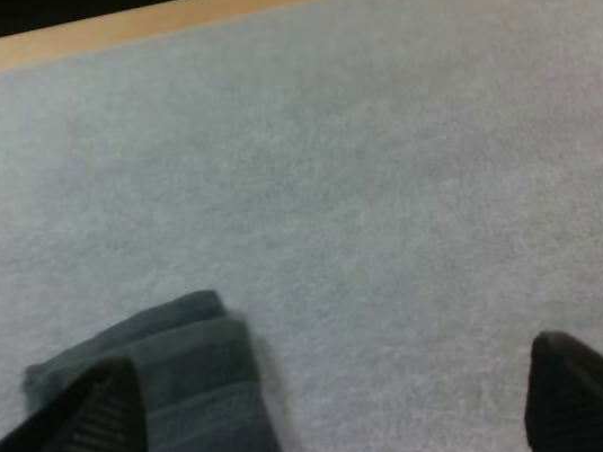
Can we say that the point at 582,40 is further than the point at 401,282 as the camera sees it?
Yes

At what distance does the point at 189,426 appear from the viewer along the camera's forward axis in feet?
1.339

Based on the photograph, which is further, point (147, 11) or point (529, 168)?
point (147, 11)

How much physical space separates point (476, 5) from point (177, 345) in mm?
414

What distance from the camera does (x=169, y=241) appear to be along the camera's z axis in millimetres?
508

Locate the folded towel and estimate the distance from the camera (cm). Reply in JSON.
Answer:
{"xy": [188, 393], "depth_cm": 41.7}

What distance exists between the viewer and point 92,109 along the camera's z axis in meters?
0.582

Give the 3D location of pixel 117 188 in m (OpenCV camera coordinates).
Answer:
(-0.143, -0.029, 0.537)

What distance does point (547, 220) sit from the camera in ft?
1.649

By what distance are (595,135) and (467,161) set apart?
104 mm

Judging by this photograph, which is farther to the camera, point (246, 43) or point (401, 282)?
point (246, 43)

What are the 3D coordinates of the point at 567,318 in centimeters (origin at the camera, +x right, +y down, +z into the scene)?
(17.7, 6.1, 46.1)

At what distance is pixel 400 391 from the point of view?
1.439ft

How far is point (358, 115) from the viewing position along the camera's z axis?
565mm

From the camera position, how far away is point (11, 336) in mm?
473

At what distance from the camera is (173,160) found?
549 mm

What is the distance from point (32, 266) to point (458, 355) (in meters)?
0.308
